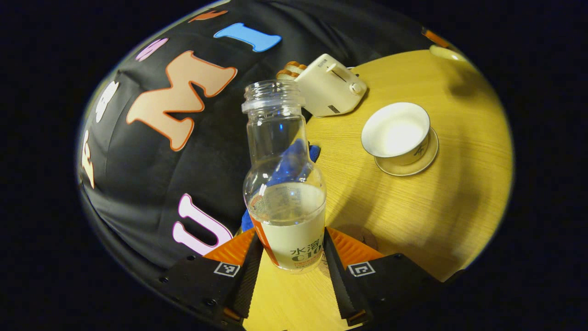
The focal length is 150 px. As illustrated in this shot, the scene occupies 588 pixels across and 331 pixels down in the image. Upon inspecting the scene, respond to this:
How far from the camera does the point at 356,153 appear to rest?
0.240m

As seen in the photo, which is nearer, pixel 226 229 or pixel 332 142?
pixel 332 142

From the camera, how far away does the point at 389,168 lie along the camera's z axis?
15.4 cm

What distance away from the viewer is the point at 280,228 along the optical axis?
0.089 meters

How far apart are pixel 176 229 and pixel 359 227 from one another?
2.058 feet

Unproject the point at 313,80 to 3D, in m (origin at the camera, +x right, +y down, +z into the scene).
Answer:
(0.042, -0.210, 0.259)

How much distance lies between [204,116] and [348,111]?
42.1 cm

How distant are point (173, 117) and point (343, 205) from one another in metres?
0.534

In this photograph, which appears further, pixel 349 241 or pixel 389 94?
pixel 389 94

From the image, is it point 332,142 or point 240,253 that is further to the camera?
point 332,142

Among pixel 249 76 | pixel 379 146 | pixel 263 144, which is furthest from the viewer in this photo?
pixel 249 76

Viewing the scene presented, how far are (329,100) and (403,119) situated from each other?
7.81 inches

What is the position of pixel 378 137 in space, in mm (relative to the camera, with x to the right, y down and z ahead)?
(104, -43, 157)

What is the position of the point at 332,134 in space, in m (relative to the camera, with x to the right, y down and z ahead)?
(0.094, -0.093, 0.343)

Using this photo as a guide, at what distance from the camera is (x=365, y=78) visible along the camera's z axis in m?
0.363

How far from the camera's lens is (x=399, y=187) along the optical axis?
14.0cm

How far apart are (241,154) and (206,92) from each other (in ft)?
0.896

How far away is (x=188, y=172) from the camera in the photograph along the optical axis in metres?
0.399

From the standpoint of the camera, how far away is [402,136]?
0.479ft

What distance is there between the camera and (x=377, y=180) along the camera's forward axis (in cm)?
17.5

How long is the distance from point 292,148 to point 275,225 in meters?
0.057

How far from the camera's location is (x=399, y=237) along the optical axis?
0.103 meters

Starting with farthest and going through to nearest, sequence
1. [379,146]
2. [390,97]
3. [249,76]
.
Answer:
[249,76] → [390,97] → [379,146]
